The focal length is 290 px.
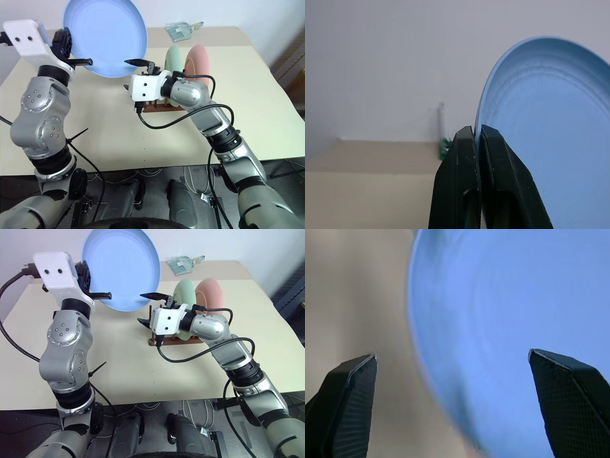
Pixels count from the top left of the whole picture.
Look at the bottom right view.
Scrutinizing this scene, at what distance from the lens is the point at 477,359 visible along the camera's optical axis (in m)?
0.156

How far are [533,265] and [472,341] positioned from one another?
0.059m

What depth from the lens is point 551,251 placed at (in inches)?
6.97

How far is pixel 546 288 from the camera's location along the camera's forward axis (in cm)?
17.2

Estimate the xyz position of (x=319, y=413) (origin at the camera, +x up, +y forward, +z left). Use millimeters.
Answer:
(-16, 62, 31)

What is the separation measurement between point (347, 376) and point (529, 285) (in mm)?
127

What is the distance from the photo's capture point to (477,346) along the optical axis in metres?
0.157

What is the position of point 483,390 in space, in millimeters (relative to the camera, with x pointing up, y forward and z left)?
(-25, 152, -13)

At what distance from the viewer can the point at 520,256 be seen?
0.171m

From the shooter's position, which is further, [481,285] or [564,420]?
[481,285]

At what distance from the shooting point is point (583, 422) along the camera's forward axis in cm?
7.4

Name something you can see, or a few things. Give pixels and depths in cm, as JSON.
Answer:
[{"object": "blue plate", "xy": [538, 323], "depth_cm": 16.7}]

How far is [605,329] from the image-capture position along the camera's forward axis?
0.583ft

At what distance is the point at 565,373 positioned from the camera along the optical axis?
8.2 centimetres

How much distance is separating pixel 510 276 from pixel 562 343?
0.157ft

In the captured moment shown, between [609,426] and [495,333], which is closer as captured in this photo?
[609,426]

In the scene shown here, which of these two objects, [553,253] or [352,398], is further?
[553,253]

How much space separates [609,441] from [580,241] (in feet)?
0.496
